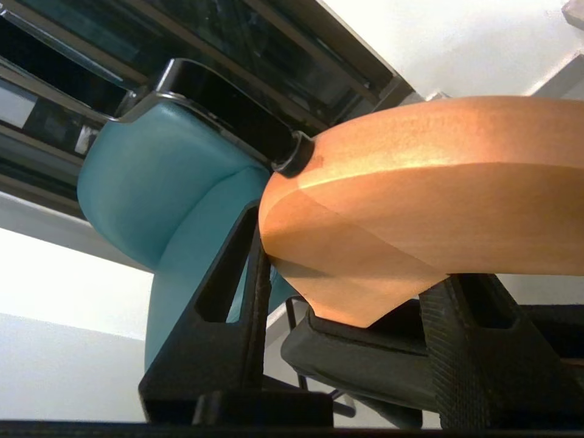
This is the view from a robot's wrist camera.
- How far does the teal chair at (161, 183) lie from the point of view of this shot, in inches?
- About 36.6 inches.
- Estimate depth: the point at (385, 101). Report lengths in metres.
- About 1.099 metres.
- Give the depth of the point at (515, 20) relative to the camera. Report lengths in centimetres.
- About 89.7 centimetres.
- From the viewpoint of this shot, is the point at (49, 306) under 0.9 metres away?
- No.
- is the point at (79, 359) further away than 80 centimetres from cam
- Yes.
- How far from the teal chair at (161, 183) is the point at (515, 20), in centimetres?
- About 90.6 centimetres.
